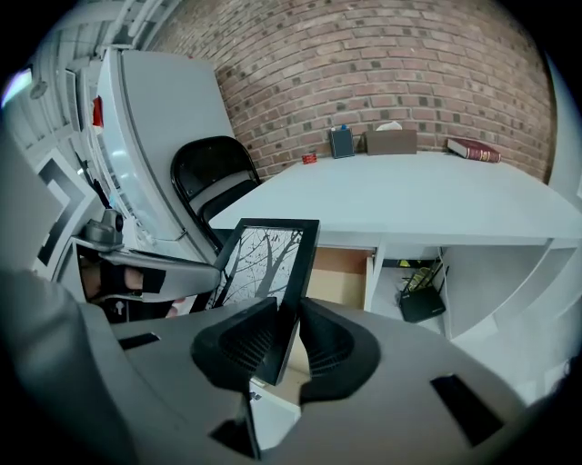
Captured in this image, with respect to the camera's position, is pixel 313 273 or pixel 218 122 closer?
pixel 313 273

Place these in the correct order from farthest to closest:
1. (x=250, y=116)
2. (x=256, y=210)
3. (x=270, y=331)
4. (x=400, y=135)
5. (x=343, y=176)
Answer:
(x=250, y=116), (x=400, y=135), (x=343, y=176), (x=256, y=210), (x=270, y=331)

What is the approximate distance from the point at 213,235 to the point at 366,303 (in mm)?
531

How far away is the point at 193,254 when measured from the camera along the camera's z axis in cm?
47.2

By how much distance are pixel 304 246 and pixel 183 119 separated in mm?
684

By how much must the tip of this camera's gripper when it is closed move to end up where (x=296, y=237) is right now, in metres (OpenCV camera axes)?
(0.011, -0.044, 0.037)

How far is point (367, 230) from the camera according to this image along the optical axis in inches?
6.20

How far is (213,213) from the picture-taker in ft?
1.64

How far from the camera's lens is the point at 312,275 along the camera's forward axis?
15.29 inches

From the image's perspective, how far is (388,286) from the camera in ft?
2.31

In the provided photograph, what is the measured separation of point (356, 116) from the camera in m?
0.47

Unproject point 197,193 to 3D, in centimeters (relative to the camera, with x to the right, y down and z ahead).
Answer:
(-34.3, -12.8, 43.8)

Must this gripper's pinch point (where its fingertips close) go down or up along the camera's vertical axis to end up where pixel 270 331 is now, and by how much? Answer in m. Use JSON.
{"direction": "down", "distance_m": 0.029}

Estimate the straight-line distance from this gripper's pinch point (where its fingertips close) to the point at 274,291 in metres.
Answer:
0.02

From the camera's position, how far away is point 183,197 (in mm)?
396

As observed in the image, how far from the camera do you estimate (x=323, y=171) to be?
402 mm

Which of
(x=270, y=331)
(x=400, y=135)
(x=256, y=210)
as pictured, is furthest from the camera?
(x=400, y=135)

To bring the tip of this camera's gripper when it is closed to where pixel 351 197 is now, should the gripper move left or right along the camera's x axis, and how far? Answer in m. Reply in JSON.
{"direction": "right", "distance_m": 0.108}

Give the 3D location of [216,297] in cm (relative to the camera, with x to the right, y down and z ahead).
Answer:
(-8.2, 7.5, 13.1)

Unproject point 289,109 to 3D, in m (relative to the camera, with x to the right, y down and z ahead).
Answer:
(-0.010, -0.578, 0.541)

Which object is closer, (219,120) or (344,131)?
(344,131)

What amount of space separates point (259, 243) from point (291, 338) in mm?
99

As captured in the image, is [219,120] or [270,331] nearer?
[270,331]

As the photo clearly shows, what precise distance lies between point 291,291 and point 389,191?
0.23m

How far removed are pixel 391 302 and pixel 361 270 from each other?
578 millimetres

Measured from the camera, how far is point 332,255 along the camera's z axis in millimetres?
316

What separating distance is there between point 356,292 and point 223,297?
31.6 centimetres
